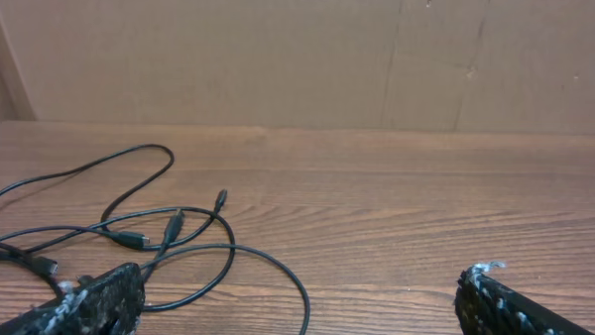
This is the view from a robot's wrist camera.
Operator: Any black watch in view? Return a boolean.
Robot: false
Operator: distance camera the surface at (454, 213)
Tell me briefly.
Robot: Approximately 39.5 centimeters.
